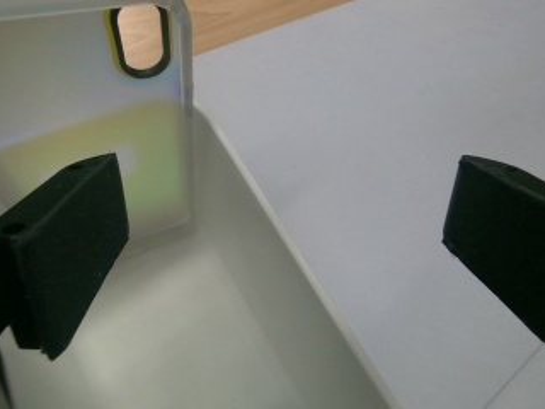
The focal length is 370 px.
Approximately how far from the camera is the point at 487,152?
11.54 inches

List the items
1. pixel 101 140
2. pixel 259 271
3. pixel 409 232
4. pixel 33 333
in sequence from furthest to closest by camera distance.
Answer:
pixel 409 232
pixel 259 271
pixel 101 140
pixel 33 333

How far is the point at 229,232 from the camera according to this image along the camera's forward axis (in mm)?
192

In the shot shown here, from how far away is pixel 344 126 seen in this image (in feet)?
0.917

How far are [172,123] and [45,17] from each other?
5.9cm

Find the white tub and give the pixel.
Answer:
[285, 256]

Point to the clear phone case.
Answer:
(84, 109)

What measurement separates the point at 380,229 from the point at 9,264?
0.219 metres

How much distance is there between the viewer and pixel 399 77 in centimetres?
31.4

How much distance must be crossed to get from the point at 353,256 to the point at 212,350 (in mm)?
102

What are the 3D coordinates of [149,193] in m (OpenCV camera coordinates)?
(-0.061, -0.005, 0.181)

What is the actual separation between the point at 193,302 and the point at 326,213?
101mm

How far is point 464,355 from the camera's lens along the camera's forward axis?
8.59 inches

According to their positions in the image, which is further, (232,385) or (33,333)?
(232,385)

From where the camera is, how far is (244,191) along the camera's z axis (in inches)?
5.80

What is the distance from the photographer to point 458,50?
344 mm

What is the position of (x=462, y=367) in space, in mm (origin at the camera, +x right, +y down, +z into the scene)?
(109, 94, 215)

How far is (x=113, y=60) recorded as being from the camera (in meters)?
0.114

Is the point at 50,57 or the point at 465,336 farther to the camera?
the point at 465,336
